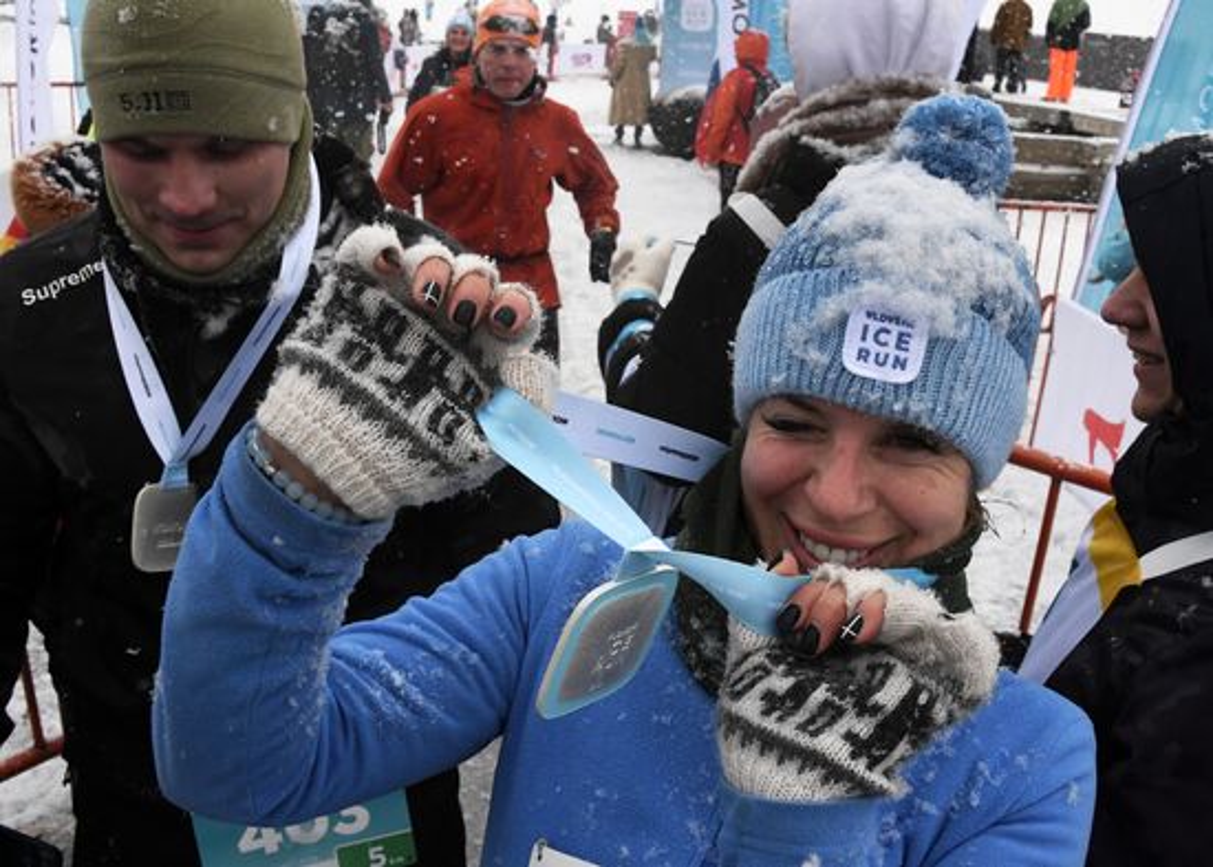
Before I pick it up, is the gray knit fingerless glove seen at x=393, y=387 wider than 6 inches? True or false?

False.

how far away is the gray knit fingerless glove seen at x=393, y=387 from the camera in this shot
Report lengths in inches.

30.7

